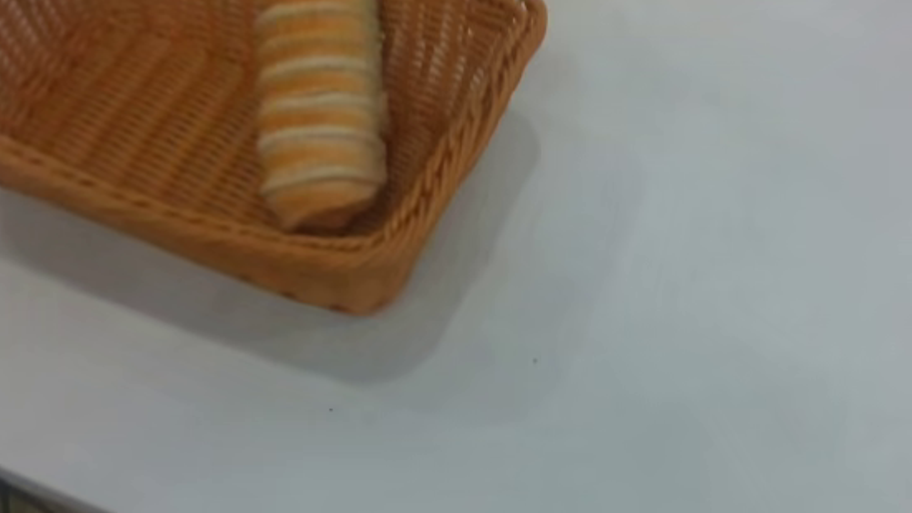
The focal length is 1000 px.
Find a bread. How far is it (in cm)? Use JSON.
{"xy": [315, 91], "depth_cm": 48.3}
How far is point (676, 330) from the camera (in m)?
0.51
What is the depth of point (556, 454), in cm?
46.7
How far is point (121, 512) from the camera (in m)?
0.44
